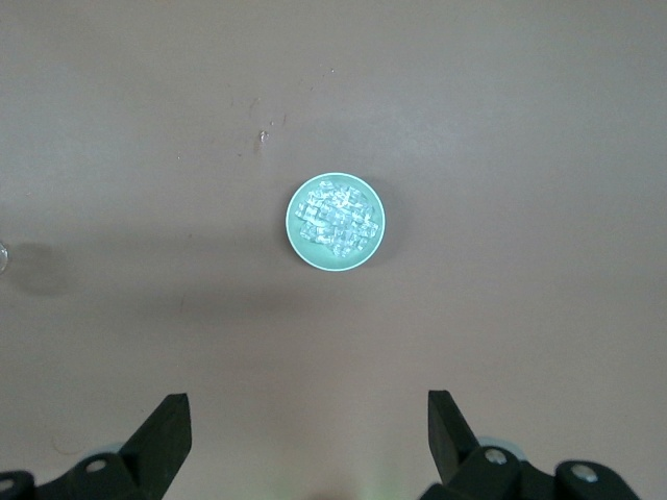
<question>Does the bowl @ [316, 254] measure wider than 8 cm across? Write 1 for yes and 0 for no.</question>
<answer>1</answer>
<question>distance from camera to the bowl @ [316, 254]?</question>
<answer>58.3 cm, roughly.</answer>
